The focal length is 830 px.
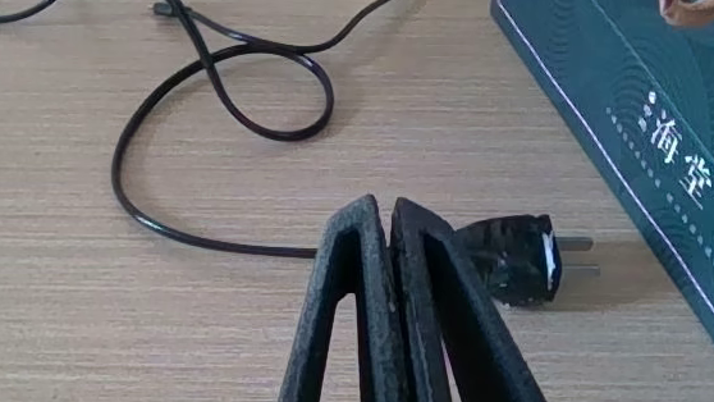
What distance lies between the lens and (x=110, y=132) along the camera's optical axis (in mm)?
358

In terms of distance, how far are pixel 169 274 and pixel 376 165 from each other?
3.91 inches

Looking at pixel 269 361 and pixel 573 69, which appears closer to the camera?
pixel 269 361

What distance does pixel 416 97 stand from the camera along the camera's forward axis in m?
0.380

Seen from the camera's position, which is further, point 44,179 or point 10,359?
point 44,179

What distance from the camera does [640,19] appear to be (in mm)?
296

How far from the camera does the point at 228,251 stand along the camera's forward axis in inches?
12.14

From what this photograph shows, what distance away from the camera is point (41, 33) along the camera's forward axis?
40.8 centimetres

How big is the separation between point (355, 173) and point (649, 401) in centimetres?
14.4

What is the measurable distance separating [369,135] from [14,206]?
0.150m

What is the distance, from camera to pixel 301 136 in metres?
0.356

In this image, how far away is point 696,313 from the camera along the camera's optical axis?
29.4cm

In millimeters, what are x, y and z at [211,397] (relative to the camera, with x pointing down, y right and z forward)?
(64, -47, 262)

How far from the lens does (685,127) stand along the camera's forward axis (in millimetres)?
281

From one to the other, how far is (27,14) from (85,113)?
8.8 centimetres

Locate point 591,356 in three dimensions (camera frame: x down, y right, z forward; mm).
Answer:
(53, 79, 283)

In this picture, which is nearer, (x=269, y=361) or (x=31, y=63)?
(x=269, y=361)

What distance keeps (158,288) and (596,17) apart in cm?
19.5

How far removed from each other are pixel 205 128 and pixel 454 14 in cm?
14.7

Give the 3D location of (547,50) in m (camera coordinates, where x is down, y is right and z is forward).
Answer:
(-0.065, 0.082, 0.372)

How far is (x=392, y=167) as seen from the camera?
13.68 inches
